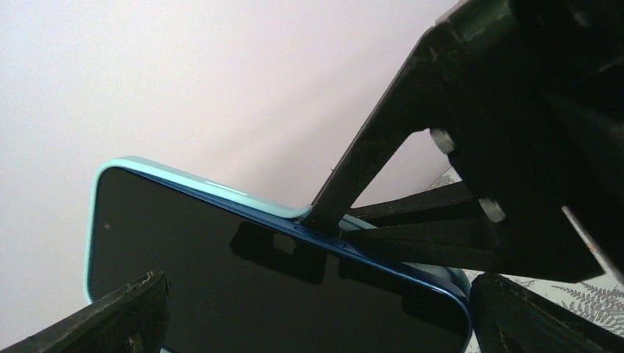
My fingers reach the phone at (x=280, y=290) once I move 13 millimetres to the left, 12 millimetres down and 12 millimetres forward.
